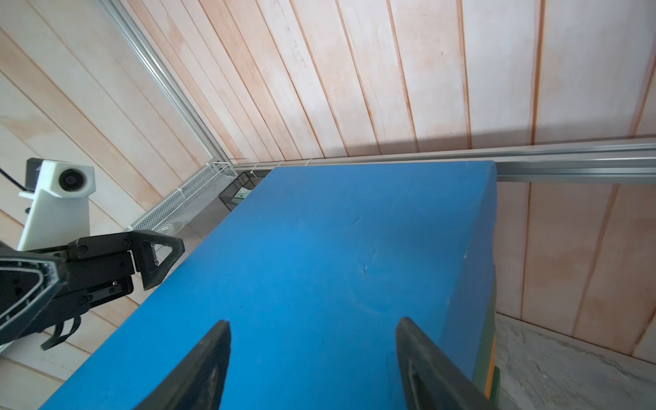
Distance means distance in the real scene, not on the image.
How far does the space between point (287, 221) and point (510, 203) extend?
366 mm

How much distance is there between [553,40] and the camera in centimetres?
23.6

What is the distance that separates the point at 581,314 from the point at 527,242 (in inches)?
6.34

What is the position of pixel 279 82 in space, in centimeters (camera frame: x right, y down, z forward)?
(-7.4, -23.5, 48.4)

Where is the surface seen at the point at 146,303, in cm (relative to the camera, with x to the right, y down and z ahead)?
(-17.2, 9.7, 23.5)

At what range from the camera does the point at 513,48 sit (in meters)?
0.256

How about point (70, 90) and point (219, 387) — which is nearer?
point (219, 387)

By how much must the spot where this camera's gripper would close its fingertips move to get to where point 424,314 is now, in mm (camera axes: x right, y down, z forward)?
(56, 3, 22)

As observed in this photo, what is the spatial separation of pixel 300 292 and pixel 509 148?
12.22 inches

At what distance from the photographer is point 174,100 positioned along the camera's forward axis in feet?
2.245

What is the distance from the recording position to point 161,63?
650 mm

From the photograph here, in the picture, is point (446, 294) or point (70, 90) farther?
point (70, 90)

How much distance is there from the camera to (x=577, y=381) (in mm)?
378

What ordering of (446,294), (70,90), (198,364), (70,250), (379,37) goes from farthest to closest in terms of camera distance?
(70,90) → (379,37) → (70,250) → (446,294) → (198,364)

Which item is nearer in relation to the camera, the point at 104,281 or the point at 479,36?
the point at 104,281

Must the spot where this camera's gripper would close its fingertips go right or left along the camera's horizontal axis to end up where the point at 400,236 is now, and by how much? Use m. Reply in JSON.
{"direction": "right", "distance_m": 0.059}

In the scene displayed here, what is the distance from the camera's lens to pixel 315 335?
0.135 m

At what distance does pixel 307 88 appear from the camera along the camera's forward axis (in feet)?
1.489

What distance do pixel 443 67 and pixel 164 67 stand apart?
72.0cm

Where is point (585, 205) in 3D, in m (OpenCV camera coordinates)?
(0.362, 0.004, 0.307)

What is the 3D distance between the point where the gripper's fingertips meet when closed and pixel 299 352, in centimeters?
5.1

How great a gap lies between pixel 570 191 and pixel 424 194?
0.290 m

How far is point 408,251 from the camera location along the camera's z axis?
0.148 meters

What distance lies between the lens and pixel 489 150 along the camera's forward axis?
0.302 metres

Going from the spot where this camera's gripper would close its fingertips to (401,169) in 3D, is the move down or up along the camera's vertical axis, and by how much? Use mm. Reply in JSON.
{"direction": "up", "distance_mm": 78}

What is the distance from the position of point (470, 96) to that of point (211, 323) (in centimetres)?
38.9

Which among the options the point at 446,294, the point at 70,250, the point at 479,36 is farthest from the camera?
the point at 479,36
